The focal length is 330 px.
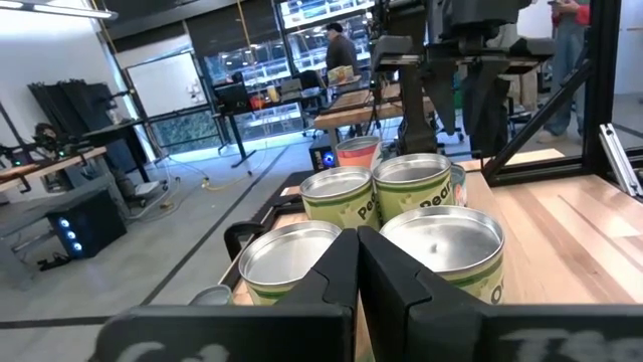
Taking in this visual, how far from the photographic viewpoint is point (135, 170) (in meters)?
4.565

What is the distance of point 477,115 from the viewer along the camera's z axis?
34.3 cm

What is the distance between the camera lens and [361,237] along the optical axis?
0.316 feet

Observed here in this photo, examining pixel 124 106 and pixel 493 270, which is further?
pixel 124 106

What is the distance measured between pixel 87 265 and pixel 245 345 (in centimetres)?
344.0

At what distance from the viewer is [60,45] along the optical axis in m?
4.049

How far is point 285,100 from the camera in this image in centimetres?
423.5

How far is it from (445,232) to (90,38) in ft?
18.998

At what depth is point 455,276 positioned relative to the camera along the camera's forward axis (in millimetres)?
157

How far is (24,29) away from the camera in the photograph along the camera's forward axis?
3706mm

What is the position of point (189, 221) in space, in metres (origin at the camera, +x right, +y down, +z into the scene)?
(-1.320, 0.364, 3.163)

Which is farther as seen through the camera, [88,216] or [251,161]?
[251,161]

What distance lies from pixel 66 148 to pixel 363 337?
13.346 feet

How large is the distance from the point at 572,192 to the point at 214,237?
2.579 meters

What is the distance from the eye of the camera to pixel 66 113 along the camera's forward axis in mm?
3614

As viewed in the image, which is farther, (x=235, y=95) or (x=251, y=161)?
(x=251, y=161)

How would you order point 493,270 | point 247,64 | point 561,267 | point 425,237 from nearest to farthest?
point 493,270 < point 425,237 < point 561,267 < point 247,64

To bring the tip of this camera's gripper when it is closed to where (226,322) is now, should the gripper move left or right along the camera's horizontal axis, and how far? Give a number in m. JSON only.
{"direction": "left", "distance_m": 0.021}

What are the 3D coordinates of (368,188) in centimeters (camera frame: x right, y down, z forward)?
(3.8, 0.4, 28.8)

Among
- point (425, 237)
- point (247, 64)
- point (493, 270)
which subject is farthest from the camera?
point (247, 64)

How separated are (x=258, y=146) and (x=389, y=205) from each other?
4955mm

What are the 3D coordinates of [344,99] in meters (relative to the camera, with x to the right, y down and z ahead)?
(0.151, -0.667, 2.548)

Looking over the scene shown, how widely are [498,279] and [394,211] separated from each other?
0.122 m

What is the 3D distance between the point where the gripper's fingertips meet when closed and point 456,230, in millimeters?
104

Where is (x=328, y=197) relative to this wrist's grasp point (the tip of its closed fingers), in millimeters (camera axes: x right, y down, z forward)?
(-7, -8, 164)

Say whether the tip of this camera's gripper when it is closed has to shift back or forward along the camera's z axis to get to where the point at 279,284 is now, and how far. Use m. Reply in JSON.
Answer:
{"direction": "forward", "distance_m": 0.069}

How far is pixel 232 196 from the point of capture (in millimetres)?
3561
